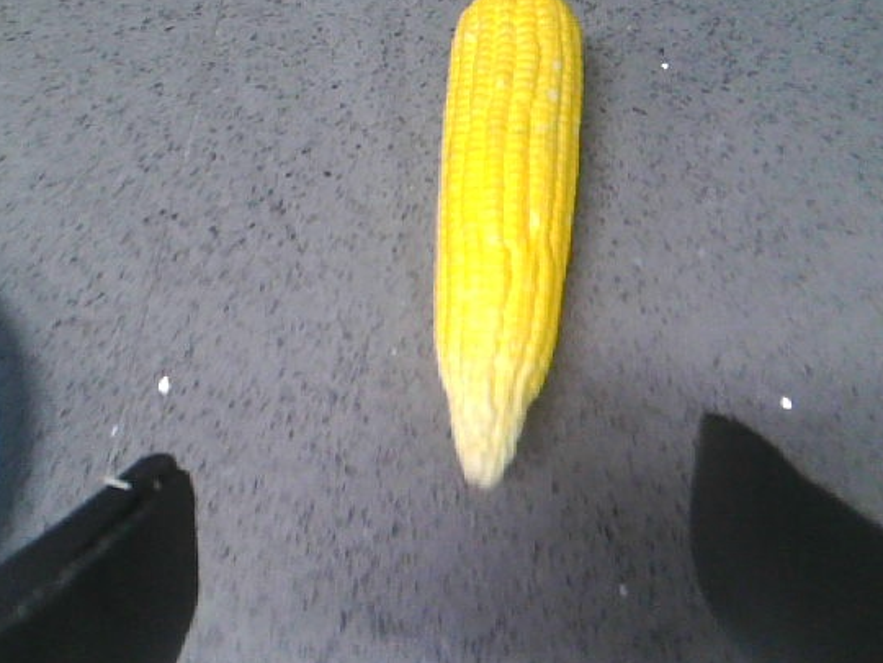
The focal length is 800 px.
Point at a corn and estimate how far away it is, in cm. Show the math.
Pixel: (515, 63)
Edge pixels: (436, 232), (570, 241)
Span in pixels = √((570 − 436)² + (241 − 232)²) = 134 px
Actual span ≈ 4.6 cm
Distance = focal length × actual span / span in pixels = 800 × 4.6 / 134 = 27.5 cm
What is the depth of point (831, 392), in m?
0.286
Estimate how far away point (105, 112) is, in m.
0.339
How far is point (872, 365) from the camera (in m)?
0.289
